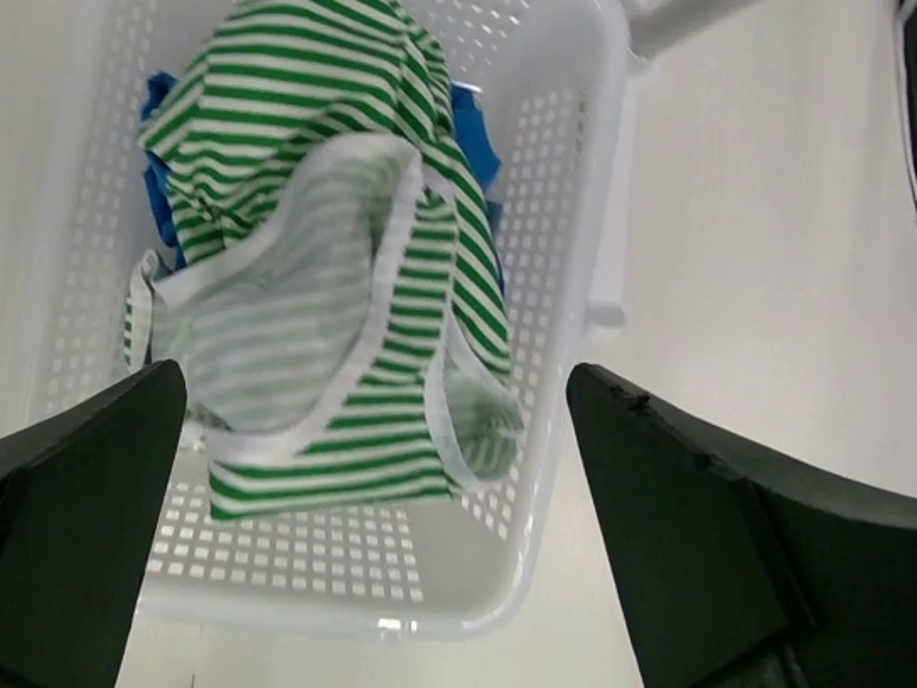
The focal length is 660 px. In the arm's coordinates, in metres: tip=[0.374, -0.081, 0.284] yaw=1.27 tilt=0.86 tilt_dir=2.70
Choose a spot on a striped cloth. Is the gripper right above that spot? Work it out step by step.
Striped cloth: pixel (332, 324)
Spot straight below the gripper: (335, 329)
Gap right in the picture ≈ -0.001 m
Gap up in the picture ≈ 0.002 m
Picture right, in the arm's axes = (cos(yaw), sin(yaw)) = (cos(1.27), sin(1.27)) = (0.296, 0.955)
Picture up, in the arm's axes = (-sin(yaw), cos(yaw)) = (-0.955, 0.296)
Move = gap right × picture right + gap up × picture up = -0.001 × (0.296, 0.955) + 0.002 × (-0.955, 0.296) = (-0.002, 0.000) m
Goal = tip + move = (0.374, -0.081) + (-0.002, 0.000) = (0.372, -0.081) m
Length of the move = √((-0.002)² + 0.000²) = 0.002 m
Lined up (within 0.02 m)? 0.002 < 0.02, so yes
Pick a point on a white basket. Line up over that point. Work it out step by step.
White basket: pixel (531, 31)
Spot straight below the gripper: (335, 329)
Gap right in the picture ≈ 0.112 m
Gap up in the picture ≈ 0.158 m
Picture right, in the arm's axes = (cos(yaw), sin(yaw)) = (cos(1.27), sin(1.27)) = (0.296, 0.955)
Picture up, in the arm's axes = (-sin(yaw), cos(yaw)) = (-0.955, 0.296)
Move = gap right × picture right + gap up × picture up = 0.112 × (0.296, 0.955) + 0.158 × (-0.955, 0.296) = (-0.118, 0.154) m
Goal = tip + move = (0.374, -0.081) + (-0.118, 0.154) = (0.256, 0.073) m
Length of the move = √((-0.118)² + 0.154²) = 0.194 m
Lined up to begin with (within 0.02 m)? 0.194 ≥ 0.02, so no
